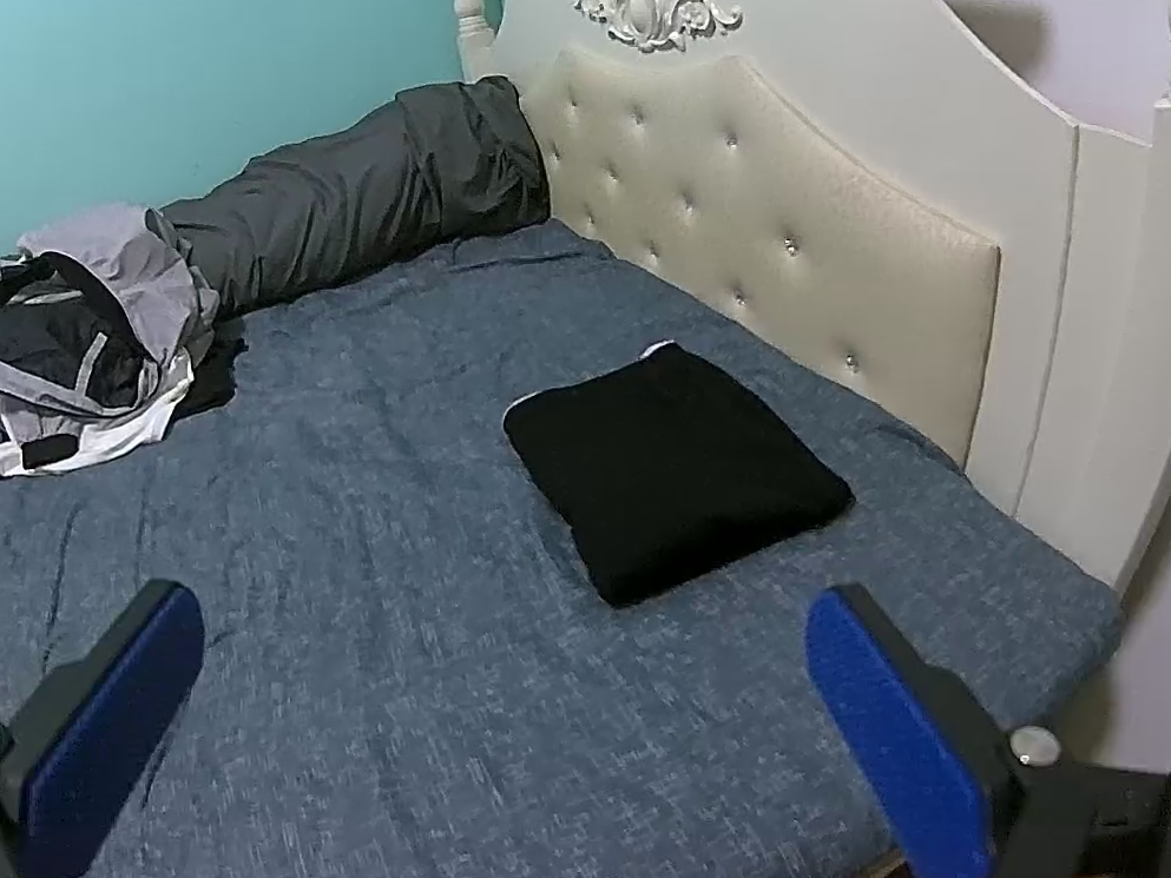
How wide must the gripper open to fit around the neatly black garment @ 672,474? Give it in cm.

I'd put it at 21.3 centimeters.

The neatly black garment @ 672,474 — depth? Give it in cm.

The depth is 59.9 centimeters.

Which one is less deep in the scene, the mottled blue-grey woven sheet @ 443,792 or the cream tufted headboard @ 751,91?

It's the mottled blue-grey woven sheet.

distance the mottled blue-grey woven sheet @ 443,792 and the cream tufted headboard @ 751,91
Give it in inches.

Just about 26.9 inches.

